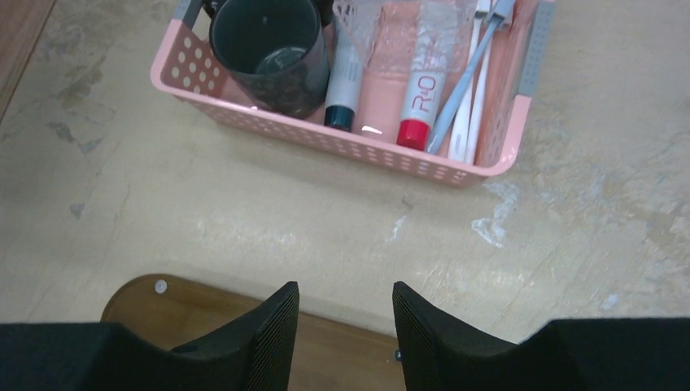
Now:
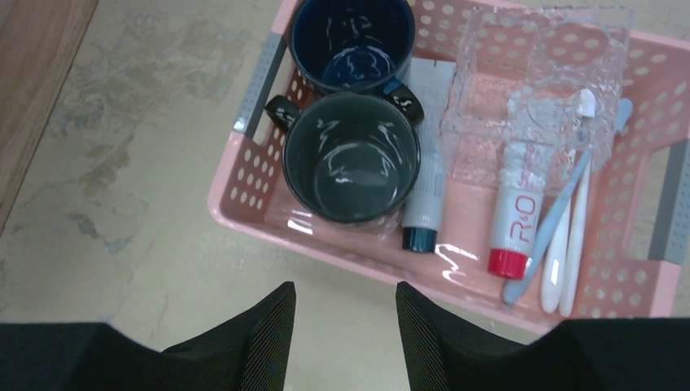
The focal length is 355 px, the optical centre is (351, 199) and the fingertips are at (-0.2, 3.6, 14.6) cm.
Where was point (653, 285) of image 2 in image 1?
[510, 114]
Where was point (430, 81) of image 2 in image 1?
out of view
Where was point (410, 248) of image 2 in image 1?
[332, 123]
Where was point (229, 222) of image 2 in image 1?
[167, 88]
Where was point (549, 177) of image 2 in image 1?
[450, 60]
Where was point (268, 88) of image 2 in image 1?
out of view
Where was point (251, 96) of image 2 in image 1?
out of view
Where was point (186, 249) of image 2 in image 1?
[147, 146]
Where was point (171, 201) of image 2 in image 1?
[135, 108]
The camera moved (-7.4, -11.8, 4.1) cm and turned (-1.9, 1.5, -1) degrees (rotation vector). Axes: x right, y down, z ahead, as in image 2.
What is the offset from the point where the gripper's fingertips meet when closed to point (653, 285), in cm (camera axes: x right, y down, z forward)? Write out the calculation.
Same point in image 1: (510, 114)
Lens distortion: small
Without the rotation = (510, 114) rotated by (1.9, -1.5, 1) degrees = (502, 105)
Shift in y = 105 - 285 = -180 px
Pixels from centre = 105 - 199 = -94 px
Depth = (focal length × move down - pixels from centre × move ahead) / shift = (355 × (-11.8) - (-94) × 4.1) / (-180) = (-4189 - (-385.4)) / (-180) = -3803.6 / (-180) = 21.1 cm
Right of the camera ≈ 18.3 cm
Down from the camera ≈ 5.2 cm
From the fingertips = (right, down, depth) - fingertips = (18.3, 5.2, 21.1) - (-0.2, 3.6, 14.6) = (18.5, 1.6, 6.5) cm
Would closing now pinch that exact spot? no
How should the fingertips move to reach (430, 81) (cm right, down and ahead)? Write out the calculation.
Same point in image 1: out of view, so can't triangulate
Depth by eye ≈ 31.6 cm
Right of the camera = (x - centre x) × depth / focal length = (430 - 351) × 31.6 / 355 = 7.0 cm
Down from the camera = (y - centre y) × depth / focal length = (81 - 199) × 31.6 / 355 = -10.5 cm
From the fingertips = (right, down, depth) - fingertips = (7.0, -10.5, 31.6) - (-0.2, 3.6, 14.6) = (7.2, -14.1, 17.0) cm
Would closing now pinch that exact spot? no
